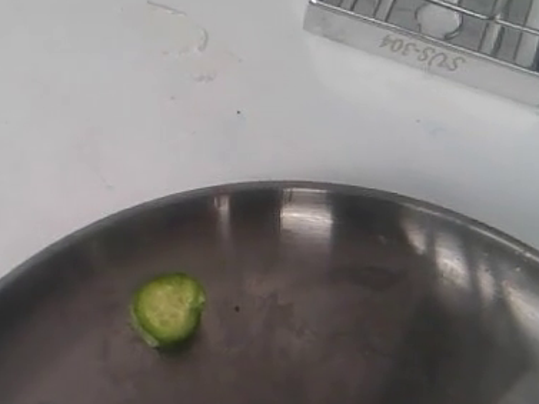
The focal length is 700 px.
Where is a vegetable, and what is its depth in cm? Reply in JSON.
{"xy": [167, 304], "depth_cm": 21.7}
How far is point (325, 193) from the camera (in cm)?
22.8
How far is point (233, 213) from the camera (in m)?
0.228
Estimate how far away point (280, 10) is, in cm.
28.1
